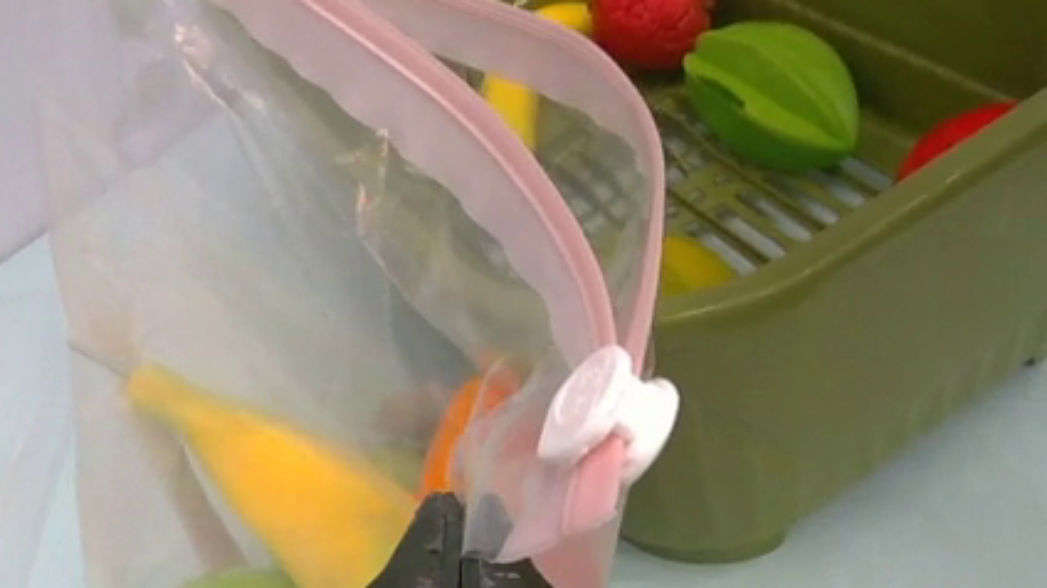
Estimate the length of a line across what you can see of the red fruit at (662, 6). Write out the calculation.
Actual span ≈ 6.3 cm
Edges: (593, 6), (712, 6)
Span in the image = 712 - 593 = 119 px
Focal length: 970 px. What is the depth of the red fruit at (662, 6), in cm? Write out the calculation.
Depth = focal length × actual span / span in the image = 970 × 6.3 / 119 = 51.4 cm
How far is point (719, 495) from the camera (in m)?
0.324
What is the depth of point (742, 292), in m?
0.248
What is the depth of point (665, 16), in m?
0.502
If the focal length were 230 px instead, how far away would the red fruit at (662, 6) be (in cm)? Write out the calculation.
Depth = focal length × actual span / span in the image = 230 × 6.3 / 119 = 12.2 cm
